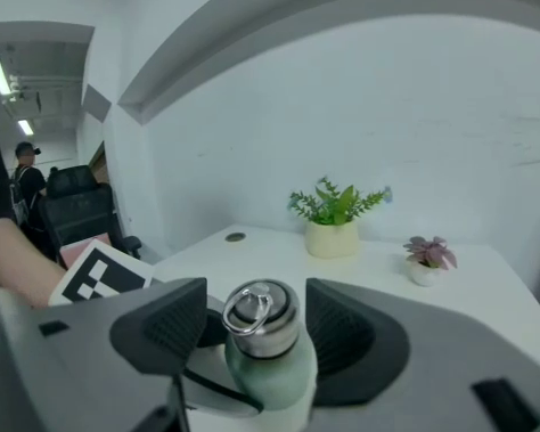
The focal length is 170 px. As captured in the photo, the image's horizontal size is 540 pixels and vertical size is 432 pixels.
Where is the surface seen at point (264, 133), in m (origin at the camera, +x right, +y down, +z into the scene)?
(-0.013, -0.249, 0.487)

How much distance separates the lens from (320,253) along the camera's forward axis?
0.390 metres

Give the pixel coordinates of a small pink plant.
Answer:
[428, 255]

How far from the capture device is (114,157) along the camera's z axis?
2.469 feet

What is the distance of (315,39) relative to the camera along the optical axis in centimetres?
31.7

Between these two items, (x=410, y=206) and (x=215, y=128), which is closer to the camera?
(x=410, y=206)

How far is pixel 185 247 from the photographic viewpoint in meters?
0.938

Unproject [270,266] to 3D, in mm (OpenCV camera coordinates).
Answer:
(2, 113, 388)

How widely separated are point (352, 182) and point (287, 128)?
9.12 inches

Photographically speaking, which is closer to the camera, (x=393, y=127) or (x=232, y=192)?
(x=393, y=127)

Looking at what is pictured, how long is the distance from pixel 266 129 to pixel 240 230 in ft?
1.134

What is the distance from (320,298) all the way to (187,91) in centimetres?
84.0

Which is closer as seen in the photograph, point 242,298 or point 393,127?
point 242,298

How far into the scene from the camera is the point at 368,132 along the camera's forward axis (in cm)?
35.9

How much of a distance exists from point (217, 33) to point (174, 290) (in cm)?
76.3

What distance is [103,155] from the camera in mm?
1434

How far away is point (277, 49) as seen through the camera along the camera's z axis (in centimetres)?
36.9

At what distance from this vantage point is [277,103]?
0.434 metres

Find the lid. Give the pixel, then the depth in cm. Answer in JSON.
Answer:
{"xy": [263, 316], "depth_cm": 9.9}
